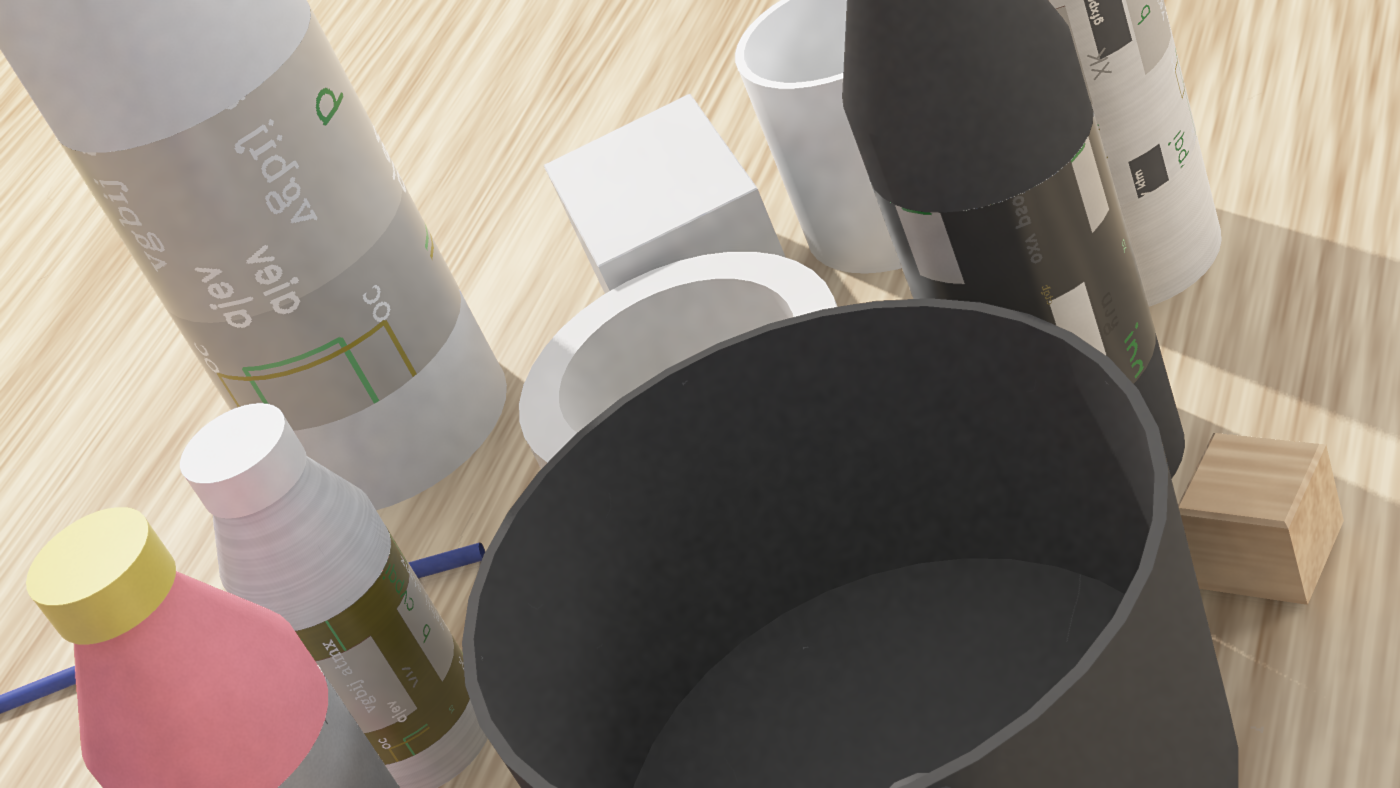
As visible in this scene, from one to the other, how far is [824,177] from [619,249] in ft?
0.24

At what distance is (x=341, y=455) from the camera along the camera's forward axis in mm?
711

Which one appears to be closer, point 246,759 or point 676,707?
point 246,759

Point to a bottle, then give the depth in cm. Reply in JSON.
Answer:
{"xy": [188, 673], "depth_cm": 48.3}

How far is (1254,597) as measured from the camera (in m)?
0.56

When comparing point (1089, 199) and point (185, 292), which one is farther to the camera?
point (185, 292)

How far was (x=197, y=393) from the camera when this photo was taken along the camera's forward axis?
82.3 cm

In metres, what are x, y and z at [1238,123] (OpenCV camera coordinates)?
(0.181, -0.091, 0.722)

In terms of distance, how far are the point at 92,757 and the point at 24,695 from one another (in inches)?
9.04

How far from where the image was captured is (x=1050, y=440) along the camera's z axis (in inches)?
21.80

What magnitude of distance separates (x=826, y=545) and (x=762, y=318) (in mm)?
98

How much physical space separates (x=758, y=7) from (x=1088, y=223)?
37.7 cm

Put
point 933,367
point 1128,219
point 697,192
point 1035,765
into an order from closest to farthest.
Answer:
1. point 1035,765
2. point 933,367
3. point 1128,219
4. point 697,192

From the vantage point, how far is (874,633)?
0.60 metres

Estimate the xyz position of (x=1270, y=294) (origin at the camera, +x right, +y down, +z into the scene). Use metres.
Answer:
(0.173, -0.030, 0.651)

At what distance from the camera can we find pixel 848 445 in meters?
0.58

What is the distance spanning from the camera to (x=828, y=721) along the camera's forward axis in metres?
0.58

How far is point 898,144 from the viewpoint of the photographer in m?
0.53
